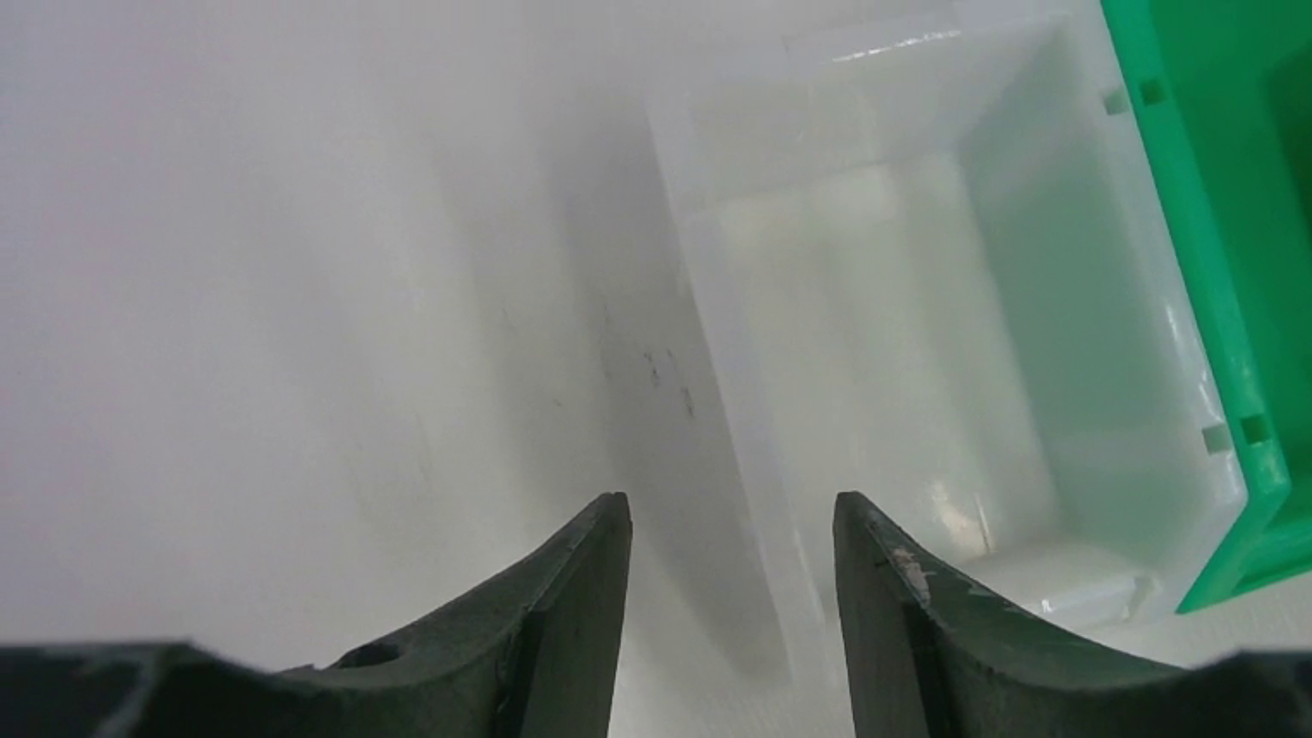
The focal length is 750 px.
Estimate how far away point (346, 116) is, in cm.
25.5
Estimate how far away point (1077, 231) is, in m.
0.209
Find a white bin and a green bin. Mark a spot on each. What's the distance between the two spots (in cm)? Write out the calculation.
White bin: at (963, 370), depth ≈ 26.2 cm
Green bin: at (1293, 95), depth ≈ 25.8 cm
Offset across the image ≈ 15.1 cm
Depth offset = 26.2 - 25.8 = 0.4 cm
Distance = √(offset across the image² + depth offset²) = √(15.1² + 0.4²) = 15.1 cm
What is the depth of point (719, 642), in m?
0.250
